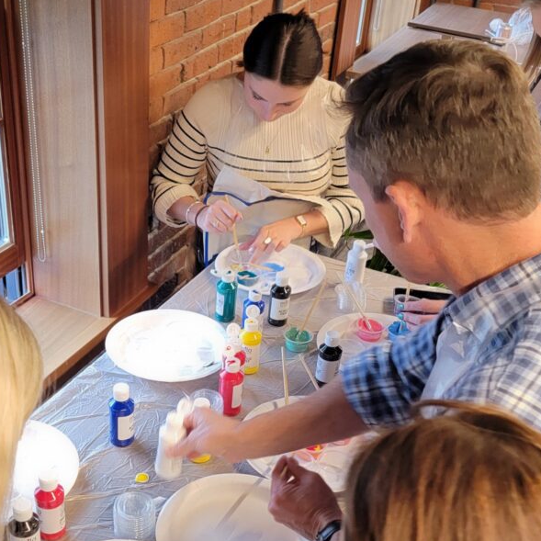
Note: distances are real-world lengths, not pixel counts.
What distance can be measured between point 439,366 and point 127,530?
0.63 meters

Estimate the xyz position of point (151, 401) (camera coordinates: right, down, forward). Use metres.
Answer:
(-0.27, 0.30, 1.70)

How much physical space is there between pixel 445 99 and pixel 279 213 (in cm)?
145

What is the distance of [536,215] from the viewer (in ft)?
3.89

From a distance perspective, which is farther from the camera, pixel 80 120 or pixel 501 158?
pixel 80 120

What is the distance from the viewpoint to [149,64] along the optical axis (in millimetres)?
2376

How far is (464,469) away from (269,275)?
4.98 feet

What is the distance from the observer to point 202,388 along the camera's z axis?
5.79ft

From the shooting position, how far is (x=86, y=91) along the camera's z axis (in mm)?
2127

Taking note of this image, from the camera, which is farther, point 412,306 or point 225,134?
point 225,134

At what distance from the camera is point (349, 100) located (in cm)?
128

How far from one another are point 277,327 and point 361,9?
9.77ft

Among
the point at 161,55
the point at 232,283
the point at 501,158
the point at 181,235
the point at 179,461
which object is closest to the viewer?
the point at 501,158

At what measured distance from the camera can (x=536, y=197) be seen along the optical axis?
1.17 m

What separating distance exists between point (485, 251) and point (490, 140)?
0.16 meters

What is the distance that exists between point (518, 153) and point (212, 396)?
0.88 metres

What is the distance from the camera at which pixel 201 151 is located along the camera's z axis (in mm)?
2560

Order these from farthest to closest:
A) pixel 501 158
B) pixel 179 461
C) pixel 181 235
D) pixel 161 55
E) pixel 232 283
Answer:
pixel 181 235, pixel 161 55, pixel 232 283, pixel 179 461, pixel 501 158

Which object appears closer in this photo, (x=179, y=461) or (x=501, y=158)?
(x=501, y=158)

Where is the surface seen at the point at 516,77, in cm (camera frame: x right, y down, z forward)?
(37, -29, 121)

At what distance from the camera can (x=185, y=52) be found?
8.52ft

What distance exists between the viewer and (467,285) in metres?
1.20

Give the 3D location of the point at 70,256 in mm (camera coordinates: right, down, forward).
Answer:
(-642, -44, 2425)
